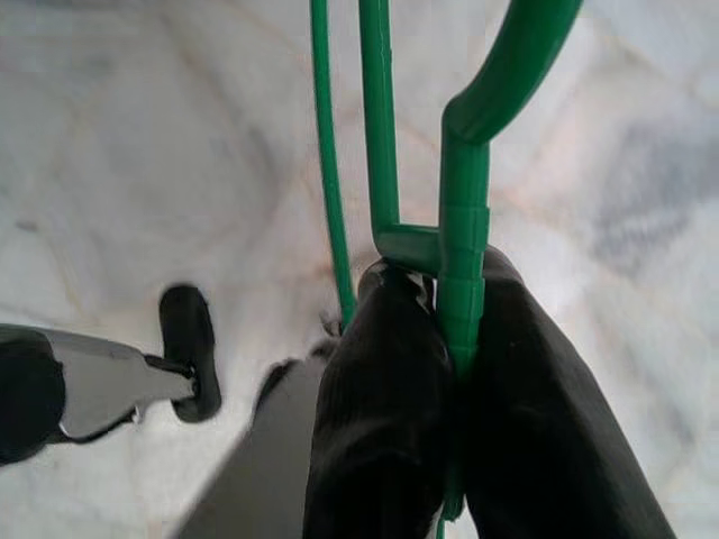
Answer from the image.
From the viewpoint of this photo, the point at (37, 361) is 0.333 metres away.
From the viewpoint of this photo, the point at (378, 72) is 0.092 metres away.
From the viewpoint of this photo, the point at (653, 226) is 0.619 metres away.
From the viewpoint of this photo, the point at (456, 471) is 0.060 metres away.
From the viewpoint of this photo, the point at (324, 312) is 0.625 metres away.
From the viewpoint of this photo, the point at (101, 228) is 0.639 metres away.
